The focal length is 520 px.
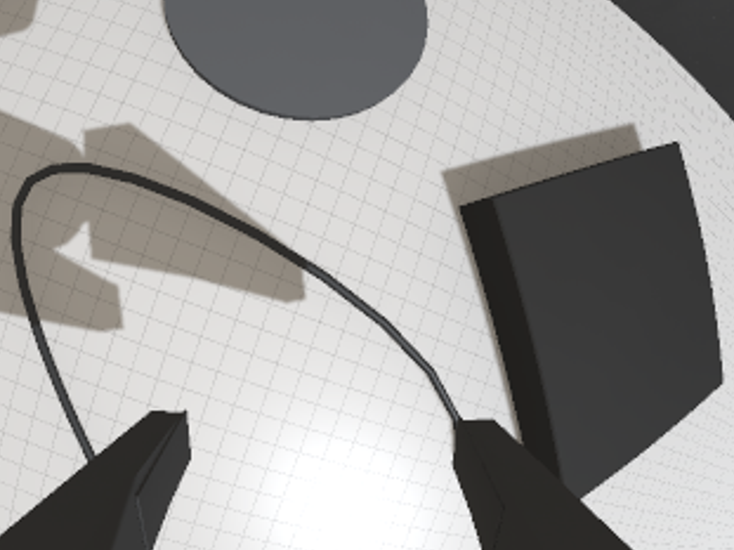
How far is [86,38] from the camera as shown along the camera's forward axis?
0.151 m

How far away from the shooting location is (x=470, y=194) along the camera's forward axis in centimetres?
20.1

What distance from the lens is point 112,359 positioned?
0.500 ft

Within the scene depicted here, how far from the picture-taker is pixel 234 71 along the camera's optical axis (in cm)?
16.6

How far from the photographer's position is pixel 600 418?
0.634ft

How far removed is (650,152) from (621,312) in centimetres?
7.6

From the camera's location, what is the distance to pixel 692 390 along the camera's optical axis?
0.218 metres

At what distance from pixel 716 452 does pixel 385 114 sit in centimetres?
28.7

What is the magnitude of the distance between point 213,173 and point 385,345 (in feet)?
0.282

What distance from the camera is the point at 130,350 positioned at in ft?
0.508

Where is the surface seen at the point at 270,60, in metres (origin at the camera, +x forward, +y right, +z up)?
(0.171, -0.033, 0.076)

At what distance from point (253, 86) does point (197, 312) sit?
0.262 feet

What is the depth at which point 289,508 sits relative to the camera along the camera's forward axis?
6.75 inches

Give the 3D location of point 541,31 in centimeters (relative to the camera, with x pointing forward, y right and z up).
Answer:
(22.1, 8.5, 11.6)

